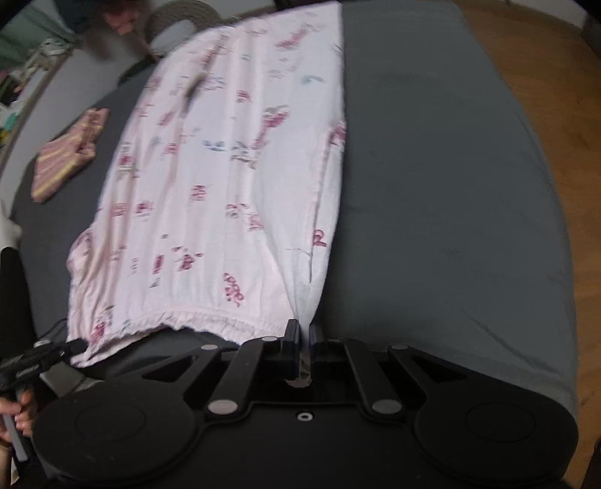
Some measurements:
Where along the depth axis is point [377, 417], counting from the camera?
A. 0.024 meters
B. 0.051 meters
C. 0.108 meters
B
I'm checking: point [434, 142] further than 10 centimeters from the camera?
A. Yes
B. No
A
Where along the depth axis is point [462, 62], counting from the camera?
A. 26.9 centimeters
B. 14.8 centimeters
A
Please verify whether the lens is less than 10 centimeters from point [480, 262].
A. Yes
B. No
B
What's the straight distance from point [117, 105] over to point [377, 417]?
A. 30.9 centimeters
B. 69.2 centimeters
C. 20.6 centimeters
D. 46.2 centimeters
B
